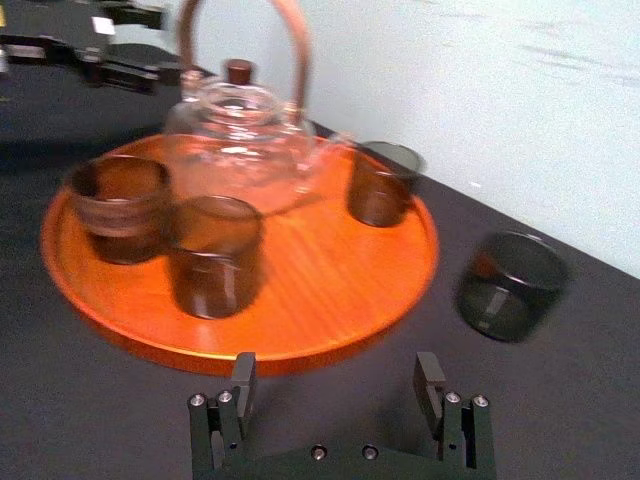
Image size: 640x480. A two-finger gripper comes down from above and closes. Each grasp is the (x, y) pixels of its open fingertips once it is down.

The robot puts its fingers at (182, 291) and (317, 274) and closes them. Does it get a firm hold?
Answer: No

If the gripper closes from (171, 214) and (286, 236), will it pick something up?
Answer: No

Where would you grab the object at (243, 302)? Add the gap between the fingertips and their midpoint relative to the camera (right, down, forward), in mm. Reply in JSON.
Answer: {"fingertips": [[147, 257], [277, 250]], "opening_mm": 86, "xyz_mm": [-74, 5, 270]}

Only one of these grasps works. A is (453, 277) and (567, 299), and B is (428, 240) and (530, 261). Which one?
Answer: A

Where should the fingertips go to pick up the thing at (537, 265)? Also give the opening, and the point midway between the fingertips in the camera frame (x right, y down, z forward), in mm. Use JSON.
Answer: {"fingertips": [[458, 259], [566, 316]], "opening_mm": 85, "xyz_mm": [143, 31, 300]}

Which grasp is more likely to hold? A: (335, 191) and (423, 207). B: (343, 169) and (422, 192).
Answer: B

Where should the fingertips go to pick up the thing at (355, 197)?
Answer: [[346, 167], [420, 200]]

